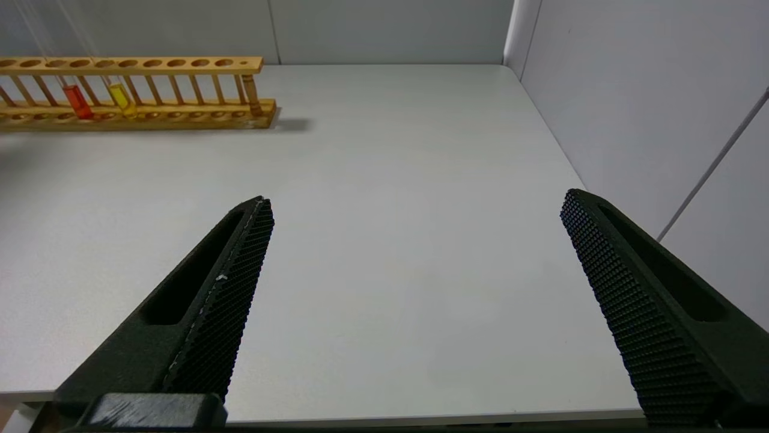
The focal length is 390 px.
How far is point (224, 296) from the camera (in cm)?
8.2
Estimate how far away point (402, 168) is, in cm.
50.2
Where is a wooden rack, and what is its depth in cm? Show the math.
Position in the image: (193, 112)
Opposite edges: (137, 58), (137, 129)
Apparent span = 129 − 58 = 71 px
Physical span ≈ 9.3 cm
Distance from the camera = focal length × physical span ÷ apparent span = 390 × 9.3 ÷ 71 = 51.1 cm
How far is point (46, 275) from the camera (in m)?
0.30
